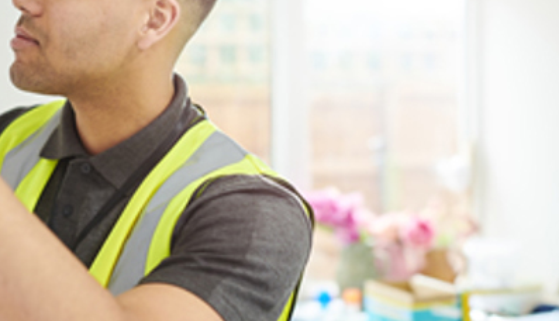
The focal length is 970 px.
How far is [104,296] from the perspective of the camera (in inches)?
31.6

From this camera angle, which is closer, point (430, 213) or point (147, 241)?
point (147, 241)

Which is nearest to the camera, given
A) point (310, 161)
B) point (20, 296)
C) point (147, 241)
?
point (20, 296)

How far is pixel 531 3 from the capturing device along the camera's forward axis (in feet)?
9.53

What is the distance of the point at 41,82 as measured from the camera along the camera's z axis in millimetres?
1112

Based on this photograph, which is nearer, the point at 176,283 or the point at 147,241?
the point at 176,283

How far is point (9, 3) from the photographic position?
2.39 meters

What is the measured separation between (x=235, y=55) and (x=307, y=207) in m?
1.75

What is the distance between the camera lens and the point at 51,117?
131 cm

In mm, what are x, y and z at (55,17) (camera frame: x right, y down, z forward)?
(-253, -162, 1102)

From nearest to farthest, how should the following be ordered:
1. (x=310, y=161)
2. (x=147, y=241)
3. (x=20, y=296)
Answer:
(x=20, y=296) < (x=147, y=241) < (x=310, y=161)

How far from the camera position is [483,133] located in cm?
312

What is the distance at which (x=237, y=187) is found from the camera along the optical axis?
103 cm

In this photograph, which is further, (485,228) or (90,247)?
(485,228)

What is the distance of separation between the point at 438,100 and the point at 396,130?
186 millimetres

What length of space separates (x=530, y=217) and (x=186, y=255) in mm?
2154

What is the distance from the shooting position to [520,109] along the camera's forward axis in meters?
2.96

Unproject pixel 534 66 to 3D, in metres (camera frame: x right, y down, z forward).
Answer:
(0.77, -0.28, 2.89)

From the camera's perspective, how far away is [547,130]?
2.85 m

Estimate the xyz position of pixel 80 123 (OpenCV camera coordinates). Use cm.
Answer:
(-25, -5, 122)

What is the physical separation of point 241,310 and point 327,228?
5.93 feet

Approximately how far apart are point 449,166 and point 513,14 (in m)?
0.51

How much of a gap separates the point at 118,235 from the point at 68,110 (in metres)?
0.23
